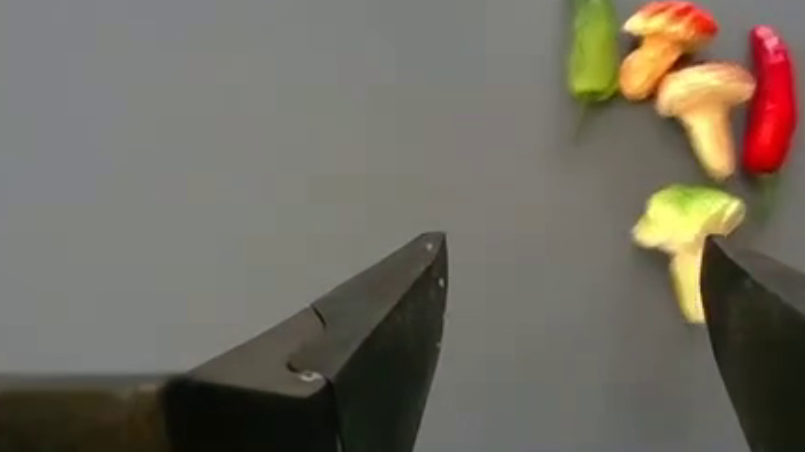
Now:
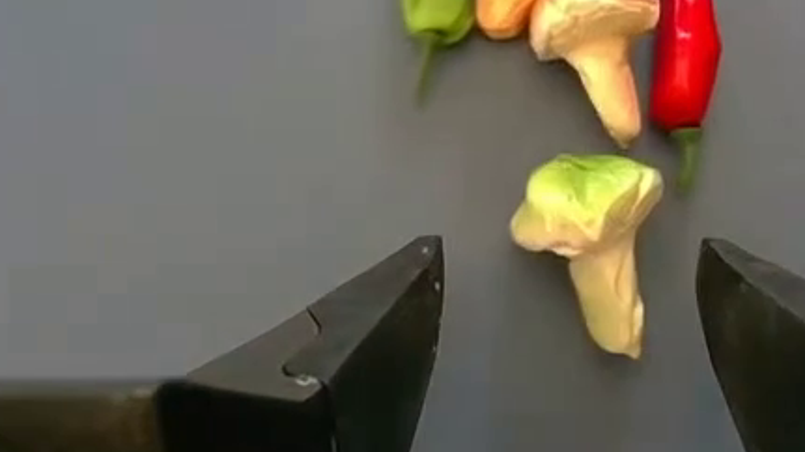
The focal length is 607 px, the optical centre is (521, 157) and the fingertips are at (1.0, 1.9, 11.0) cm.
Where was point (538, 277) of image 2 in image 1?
[647, 267]
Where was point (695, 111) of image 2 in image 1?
[774, 161]
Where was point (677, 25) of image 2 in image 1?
[766, 99]
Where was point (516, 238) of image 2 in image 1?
[634, 239]
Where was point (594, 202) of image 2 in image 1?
[693, 218]
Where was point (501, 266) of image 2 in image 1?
[621, 258]
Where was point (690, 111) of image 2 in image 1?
[770, 161]
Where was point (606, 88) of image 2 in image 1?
[709, 141]
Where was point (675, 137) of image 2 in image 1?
[759, 179]
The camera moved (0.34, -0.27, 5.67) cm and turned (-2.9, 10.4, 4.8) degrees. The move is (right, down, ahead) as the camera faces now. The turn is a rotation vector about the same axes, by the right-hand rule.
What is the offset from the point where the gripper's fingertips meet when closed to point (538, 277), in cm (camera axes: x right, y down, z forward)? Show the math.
Same point in image 1: (647, 267)
Lens distortion: small
Without the rotation = (647, 267) rotated by (2.9, -10.4, -4.8) degrees = (542, 227)
Disparity in y = 227 - 277 = -50 px
Pixels from centre = 227 - 157 = 70 px
Depth = (focal length * move down - pixels from centre * move ahead) / disparity = (607 * (-0.27) - 70 * 5.67) / (-50) = (-163.89 - 396.9) / (-50) = -560.79 / (-50) = 11.2 cm
Right of the camera = (x - centre x) * depth / focal length = (538 - 521) * 11.2 / 607 = 0.3 cm
Down from the camera = (y - centre y) * depth / focal length = (277 - 157) * 11.2 / 607 = 2.2 cm
Offset = (right, down, depth) - fingertips = (0.3, 2.2, 11.2) - (1.0, 1.9, 11.0) = (-0.7, 0.3, 0.2) cm
Between the fingers? yes
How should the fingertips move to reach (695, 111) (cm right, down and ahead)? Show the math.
Same point in image 1: (774, 161)
Lens distortion: small
Without the rotation = (774, 161) rotated by (2.9, -10.4, -4.8) degrees = (651, 115)
Disparity in x = 651 - 695 = -44 px
Pixels from centre = 651 - 521 = 130 px
Depth = (focal length * move right - pixels from centre * move ahead) / disparity = (607 * 0.34 - 130 * 5.67) / (-44) = (206.38 - 737.1) / (-44) = -530.72 / (-44) = 12.1 cm
Right of the camera = (x - centre x) * depth / focal length = (695 - 521) * 12.1 / 607 = 3.5 cm
Down from the camera = (y - centre y) * depth / focal length = (111 - 157) * 12.1 / 607 = -0.9 cm
Offset = (right, down, depth) - fingertips = (3.5, -0.9, 12.1) - (1.0, 1.9, 11.0) = (2.5, -2.8, 1.1) cm
Between the fingers? no
